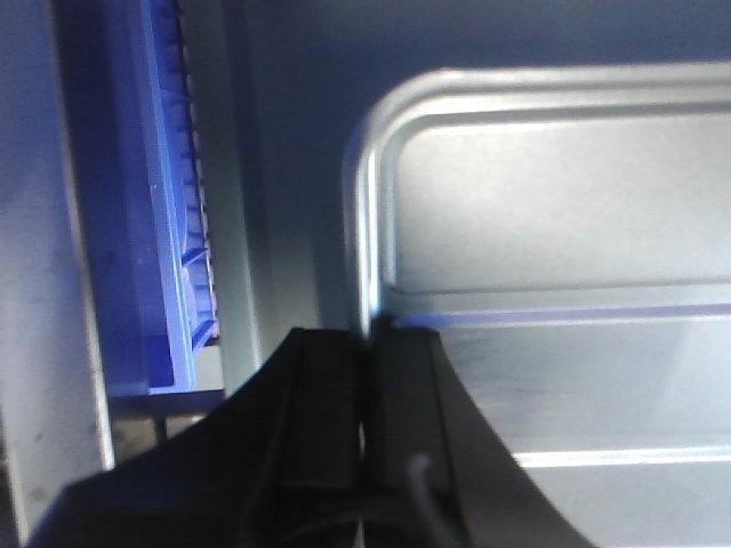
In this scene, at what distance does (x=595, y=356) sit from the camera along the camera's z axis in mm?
138

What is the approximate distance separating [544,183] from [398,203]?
0.030m

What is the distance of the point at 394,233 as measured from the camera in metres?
0.115

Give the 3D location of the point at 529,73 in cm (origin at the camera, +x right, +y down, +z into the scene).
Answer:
(3.3, -3.2, 10.4)

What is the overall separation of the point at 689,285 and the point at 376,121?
0.080 m

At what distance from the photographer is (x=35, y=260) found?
120 mm

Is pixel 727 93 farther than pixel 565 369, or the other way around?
pixel 565 369

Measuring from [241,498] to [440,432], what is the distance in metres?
0.033

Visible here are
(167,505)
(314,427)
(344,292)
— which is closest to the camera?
(167,505)

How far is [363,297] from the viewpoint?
112 mm

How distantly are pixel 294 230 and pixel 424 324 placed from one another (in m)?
0.074

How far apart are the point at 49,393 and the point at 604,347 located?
0.127m

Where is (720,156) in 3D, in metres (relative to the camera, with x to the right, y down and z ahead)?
(0.075, -0.019, 0.115)

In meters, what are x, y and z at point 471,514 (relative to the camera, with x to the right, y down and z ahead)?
(0.013, 0.030, 0.064)

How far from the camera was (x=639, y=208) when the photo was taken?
118 mm

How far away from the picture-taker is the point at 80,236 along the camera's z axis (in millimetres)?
123

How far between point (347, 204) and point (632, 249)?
0.205 feet

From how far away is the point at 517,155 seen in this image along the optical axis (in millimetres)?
113

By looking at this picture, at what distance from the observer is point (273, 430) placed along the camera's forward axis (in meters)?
0.079

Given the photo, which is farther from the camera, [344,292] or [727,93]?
[344,292]

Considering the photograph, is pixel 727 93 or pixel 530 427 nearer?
pixel 727 93

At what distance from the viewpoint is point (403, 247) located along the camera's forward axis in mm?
117

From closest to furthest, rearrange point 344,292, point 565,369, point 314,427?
point 314,427
point 565,369
point 344,292
